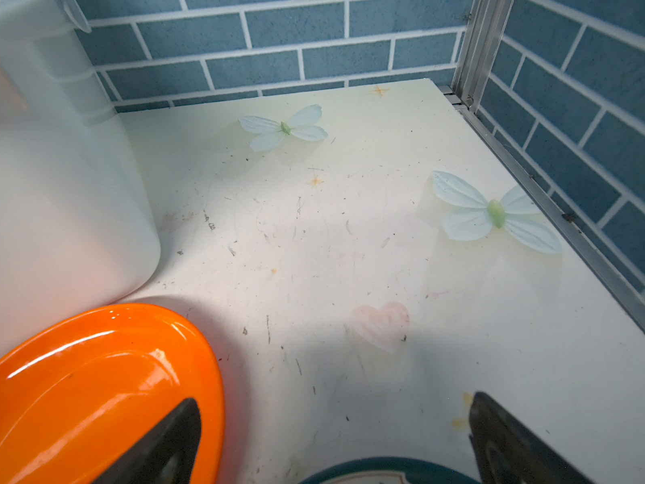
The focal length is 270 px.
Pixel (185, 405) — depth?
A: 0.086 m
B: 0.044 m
A
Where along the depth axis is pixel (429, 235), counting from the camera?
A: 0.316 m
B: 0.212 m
B
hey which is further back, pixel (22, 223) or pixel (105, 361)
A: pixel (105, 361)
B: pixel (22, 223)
A
